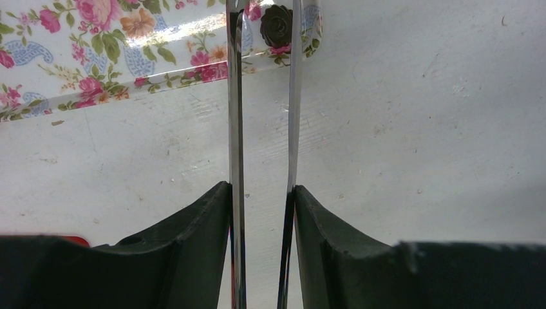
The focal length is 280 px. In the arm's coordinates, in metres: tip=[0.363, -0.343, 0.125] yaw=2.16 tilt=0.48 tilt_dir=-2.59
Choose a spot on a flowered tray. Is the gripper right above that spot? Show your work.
Flowered tray: pixel (93, 51)
Where the gripper would land: (265, 128)
Gap right in the picture ≈ -0.136 m
Gap up in the picture ≈ 0.065 m
Picture right, in the arm's axes = (cos(yaw), sin(yaw)) = (cos(2.16), sin(2.16)) = (-0.556, 0.831)
Picture up, in the arm's axes = (-sin(yaw), cos(yaw)) = (-0.831, -0.556)
Move = gap right × picture right + gap up × picture up = -0.136 × (-0.556, 0.831) + 0.065 × (-0.831, -0.556) = (0.022, -0.149) m
Goal = tip + move = (0.363, -0.343) + (0.022, -0.149) = (0.385, -0.492) m
Length of the move = √(0.022² + (-0.149)²) = 0.151 m
Lined up (within 0.02 m)? 0.151 ≥ 0.02, so no
